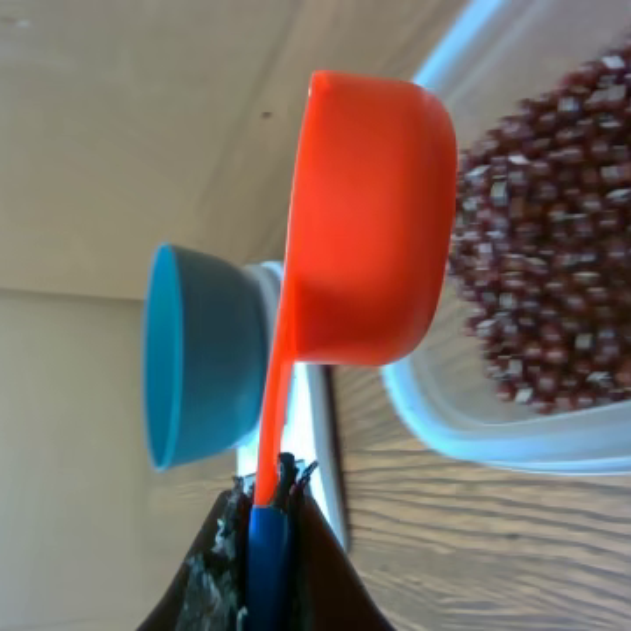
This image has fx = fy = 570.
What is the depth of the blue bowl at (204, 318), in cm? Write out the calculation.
Physical span ≈ 13.8 cm
Edges: (205, 255), (205, 456)
Span in the image = 456 - 255 = 201 px
Distance = focal length · physical span / span in the image = 570 · 13.8 / 201 = 39.1 cm
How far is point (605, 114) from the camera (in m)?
0.156
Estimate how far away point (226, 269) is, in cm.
40.2
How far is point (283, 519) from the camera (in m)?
0.078
